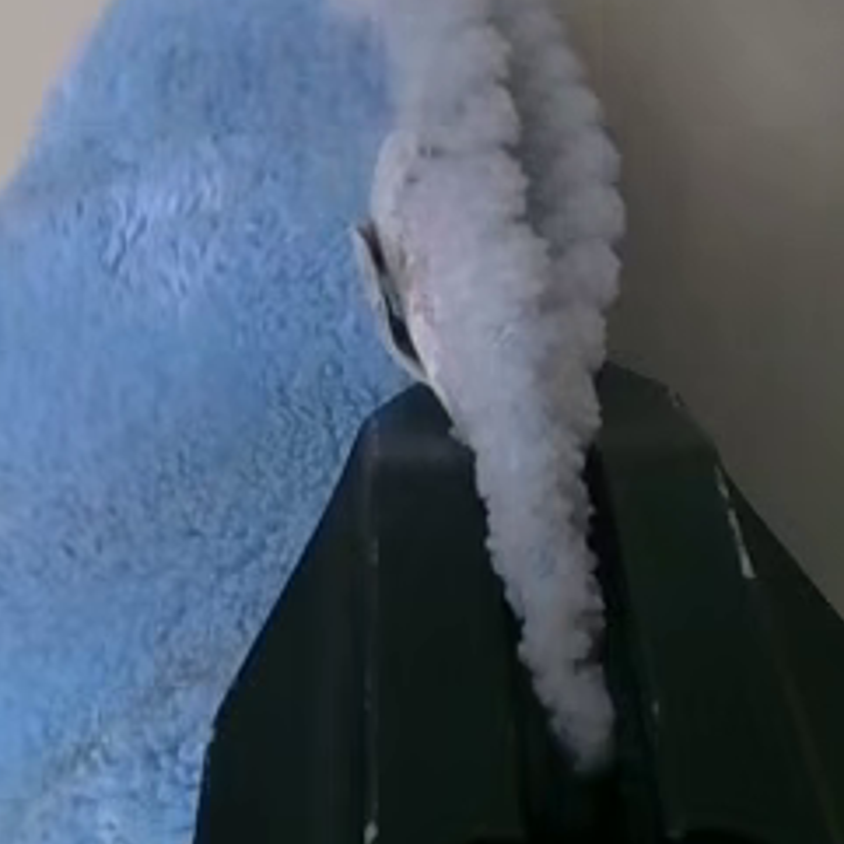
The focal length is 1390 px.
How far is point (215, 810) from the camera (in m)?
0.061
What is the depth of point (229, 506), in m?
0.109
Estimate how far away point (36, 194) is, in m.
0.126
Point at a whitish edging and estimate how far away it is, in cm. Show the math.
Location: (495, 274)
Edge pixels: (408, 327), (617, 267)
Size in the image = sqrt((617 - 408)^2 + (327 - 267)^2) = 217 px
True size ≈ 1.2 cm
Distance = focal length * true size / size in the image = 1390 * 1.2 / 217 = 7.7 cm
